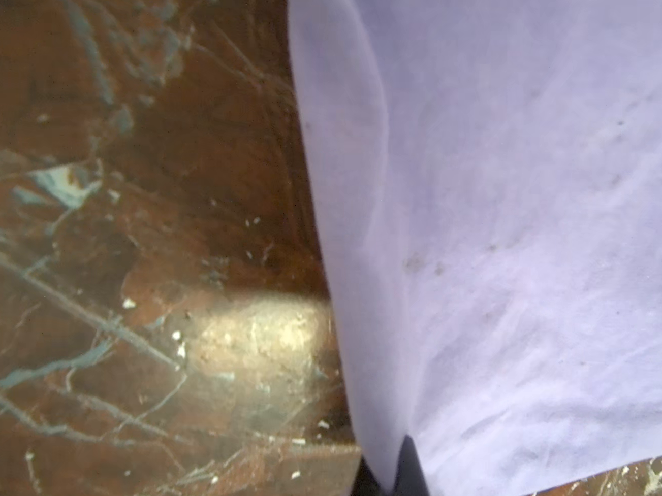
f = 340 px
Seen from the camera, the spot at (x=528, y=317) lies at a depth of 11 cm.
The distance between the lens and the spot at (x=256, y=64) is 10 cm.
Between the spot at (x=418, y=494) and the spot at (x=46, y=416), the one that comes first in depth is the spot at (x=418, y=494).
